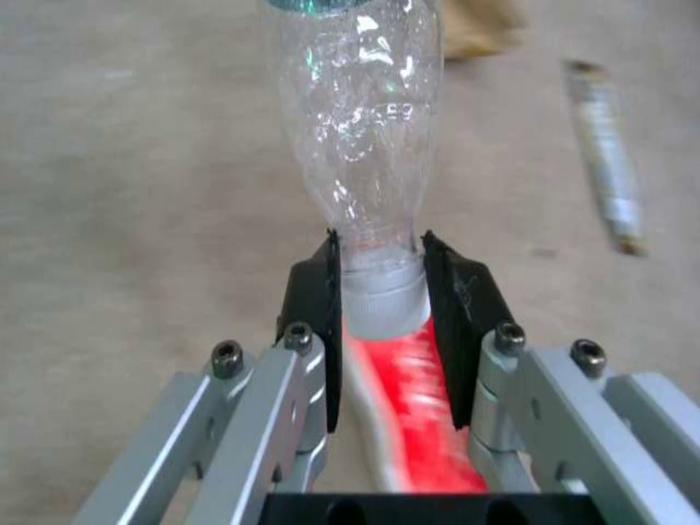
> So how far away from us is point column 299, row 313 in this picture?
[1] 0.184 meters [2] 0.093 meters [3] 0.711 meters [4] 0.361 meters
2
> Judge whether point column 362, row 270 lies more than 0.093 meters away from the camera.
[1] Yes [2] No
1
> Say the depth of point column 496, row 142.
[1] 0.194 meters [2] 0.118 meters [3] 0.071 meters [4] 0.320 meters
4
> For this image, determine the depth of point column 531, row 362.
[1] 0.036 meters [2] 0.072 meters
2
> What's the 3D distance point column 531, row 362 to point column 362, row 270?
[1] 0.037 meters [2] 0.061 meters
2
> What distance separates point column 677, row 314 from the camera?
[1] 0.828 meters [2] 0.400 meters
2
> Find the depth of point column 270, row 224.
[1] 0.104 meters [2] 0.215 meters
2
